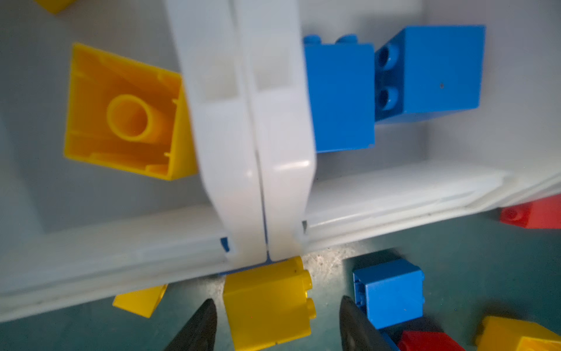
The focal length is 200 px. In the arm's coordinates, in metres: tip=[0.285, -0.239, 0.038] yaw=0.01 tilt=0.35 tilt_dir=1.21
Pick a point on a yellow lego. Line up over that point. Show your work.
Yellow lego: pixel (266, 303)
Spot straight below the gripper: (276, 302)
Error right in the picture ≈ -0.004 m
Error up in the picture ≈ 0.000 m
Picture right, in the arm's axes = (cos(yaw), sin(yaw)) = (cos(0.01), sin(0.01)) = (1.000, 0.010)
Picture up, in the arm's axes = (-sin(yaw), cos(yaw)) = (-0.010, 1.000)
Move = error right × picture right + error up × picture up = -0.004 × (1.000, 0.010) + 0.000 × (-0.010, 1.000) = (-0.004, 0.000) m
Target = tip + move = (0.285, -0.239) + (-0.004, 0.000) = (0.281, -0.239) m
Distance to move = √((-0.004)² + 0.000²) = 0.004 m
Already lined up (within 0.02 m)? 0.004 < 0.02, so yes
